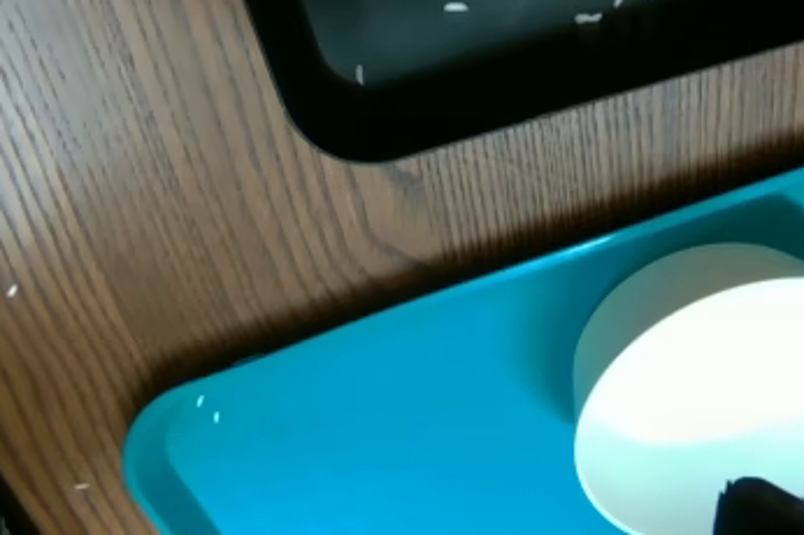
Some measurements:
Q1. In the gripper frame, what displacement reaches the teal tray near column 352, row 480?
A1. 0.2 centimeters to the left, 16.7 centimeters down, 17.9 centimeters forward.

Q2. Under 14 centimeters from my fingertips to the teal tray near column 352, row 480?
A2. No.

